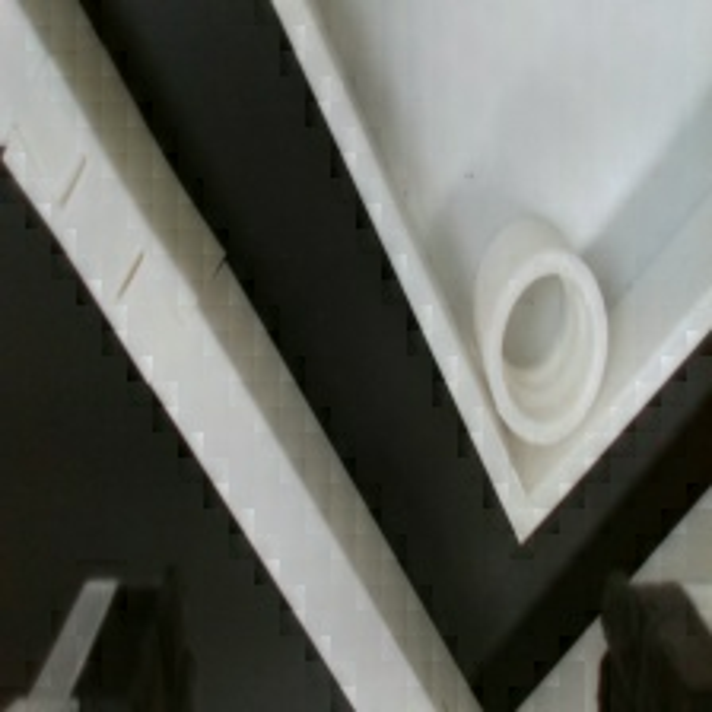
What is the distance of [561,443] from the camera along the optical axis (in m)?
0.15

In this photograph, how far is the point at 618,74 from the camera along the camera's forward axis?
151mm

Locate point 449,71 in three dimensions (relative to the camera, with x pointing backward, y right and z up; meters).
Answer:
(-0.151, 0.027, 0.047)

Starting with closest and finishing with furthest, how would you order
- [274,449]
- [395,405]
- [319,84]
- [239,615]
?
[319,84]
[274,449]
[395,405]
[239,615]

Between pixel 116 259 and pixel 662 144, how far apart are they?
162 mm

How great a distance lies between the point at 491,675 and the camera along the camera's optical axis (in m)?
0.20

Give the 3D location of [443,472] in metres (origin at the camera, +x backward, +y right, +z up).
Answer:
(-0.179, 0.029, -0.025)

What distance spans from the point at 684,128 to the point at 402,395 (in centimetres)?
9.9

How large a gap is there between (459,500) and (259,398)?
77 mm

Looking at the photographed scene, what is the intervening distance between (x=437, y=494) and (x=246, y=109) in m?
0.10

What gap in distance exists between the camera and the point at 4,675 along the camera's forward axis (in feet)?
0.66

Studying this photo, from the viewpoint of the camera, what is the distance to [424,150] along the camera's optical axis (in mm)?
156

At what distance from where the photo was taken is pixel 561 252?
13.6cm

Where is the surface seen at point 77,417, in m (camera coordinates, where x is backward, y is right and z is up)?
(-0.178, -0.100, -0.013)

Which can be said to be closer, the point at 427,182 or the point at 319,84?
the point at 319,84

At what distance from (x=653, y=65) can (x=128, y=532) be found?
0.647 ft

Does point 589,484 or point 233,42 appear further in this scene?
point 589,484

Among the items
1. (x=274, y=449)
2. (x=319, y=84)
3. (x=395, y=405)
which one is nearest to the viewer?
(x=319, y=84)

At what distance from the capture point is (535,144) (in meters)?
0.15

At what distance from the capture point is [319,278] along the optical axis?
0.17 meters

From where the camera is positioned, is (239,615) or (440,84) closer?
(440,84)

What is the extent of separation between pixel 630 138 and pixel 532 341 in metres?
0.04

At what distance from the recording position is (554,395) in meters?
0.15
